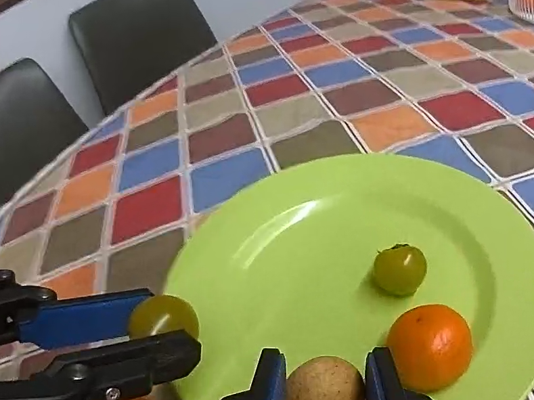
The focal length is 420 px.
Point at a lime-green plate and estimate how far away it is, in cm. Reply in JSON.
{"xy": [306, 256], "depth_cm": 25.8}
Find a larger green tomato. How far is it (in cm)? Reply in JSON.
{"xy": [164, 315], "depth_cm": 14.6}
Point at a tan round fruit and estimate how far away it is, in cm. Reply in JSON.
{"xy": [324, 399], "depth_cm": 11.5}
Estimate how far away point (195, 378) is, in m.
0.192
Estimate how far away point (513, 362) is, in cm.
17.4
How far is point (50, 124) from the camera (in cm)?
68.7
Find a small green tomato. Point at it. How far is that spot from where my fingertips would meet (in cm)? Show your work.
Where the fingertips would meet: at (328, 362), depth ≈ 12.9 cm
Small green tomato: at (398, 267), depth ≈ 21.5 cm
Forward = object depth − fingertip depth = 21.5 − 12.9 = 8.6 cm
Right of the fingertips ≈ 3.7 cm
Down from the fingertips ≈ -2.6 cm
Distance = √(forward² + right² + down²) = √(8.6² + 3.7² + (-2.6)²) = 9.7 cm
